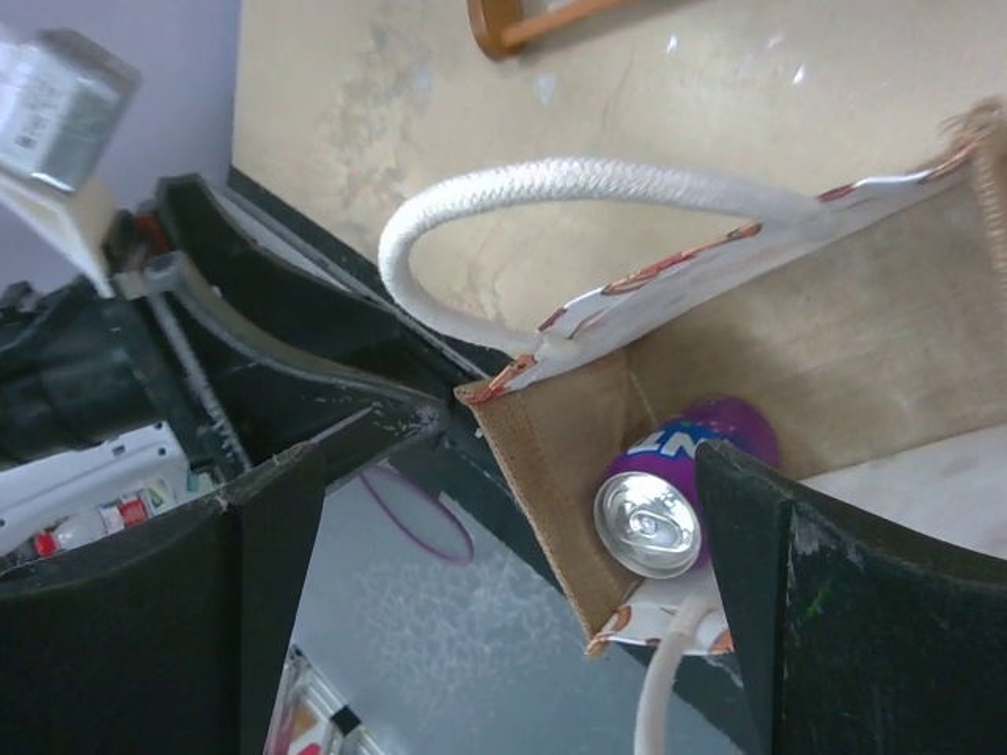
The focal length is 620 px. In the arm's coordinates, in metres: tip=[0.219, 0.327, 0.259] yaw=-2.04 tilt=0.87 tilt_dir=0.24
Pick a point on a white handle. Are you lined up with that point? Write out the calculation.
White handle: pixel (560, 180)
Where the gripper would land, going straight down: (788, 318)
Gap right in the image ≈ 0.006 m (measured parallel to the ground, though from here the point appears left of the landing spot)
Gap up in the image ≈ 0.063 m
Image right, in the arm's axes = (cos(yaw), sin(yaw)) = (cos(-2.04), sin(-2.04)) = (-0.452, -0.892)
Image up, in the arm's axes = (-sin(yaw), cos(yaw)) = (0.892, -0.452)
Move = gap right × image right + gap up × image up = 0.006 × (-0.452, -0.892) + 0.063 × (0.892, -0.452) = (0.053, -0.034) m
Target = tip + move = (0.219, 0.327) + (0.053, -0.034) = (0.272, 0.293) m
Distance to move = √(0.053² + (-0.034)²) = 0.063 m
Lined up (within 0.02 m)? 0.063 ≥ 0.02, so no
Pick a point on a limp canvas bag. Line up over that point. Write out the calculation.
Limp canvas bag: pixel (844, 313)
Where the gripper would land, going straight down: (788, 318)
Gap right in the image ≈ 0.028 m
Gap up in the image ≈ 0.005 m
Image right, in the arm's axes = (cos(yaw), sin(yaw)) = (cos(-2.04), sin(-2.04)) = (-0.452, -0.892)
Image up, in the arm's axes = (-sin(yaw), cos(yaw)) = (0.892, -0.452)
Move = gap right × image right + gap up × image up = 0.028 × (-0.452, -0.892) + 0.005 × (0.892, -0.452) = (-0.008, -0.027) m
Target = tip + move = (0.219, 0.327) + (-0.008, -0.027) = (0.211, 0.300) m
Distance to move = √((-0.008)² + (-0.027)²) = 0.028 m
Lined up already (within 0.02 m)? 0.028 ≥ 0.02, so no
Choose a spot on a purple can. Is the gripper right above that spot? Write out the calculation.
Purple can: pixel (649, 518)
Where the gripper would land, going straight down: (788, 318)
Gap right in the image ≈ -0.025 m
Gap up in the image ≈ -0.082 m
Image right, in the arm's axes = (cos(yaw), sin(yaw)) = (cos(-2.04), sin(-2.04)) = (-0.452, -0.892)
Image up, in the arm's axes = (-sin(yaw), cos(yaw)) = (0.892, -0.452)
Move = gap right × image right + gap up × image up = -0.025 × (-0.452, -0.892) + (-0.082) × (0.892, -0.452) = (-0.062, 0.059) m
Target = tip + move = (0.219, 0.327) + (-0.062, 0.059) = (0.157, 0.386) m
Distance to move = √((-0.062)² + 0.059²) = 0.086 m
Lined up (within 0.02 m)? 0.086 ≥ 0.02, so no
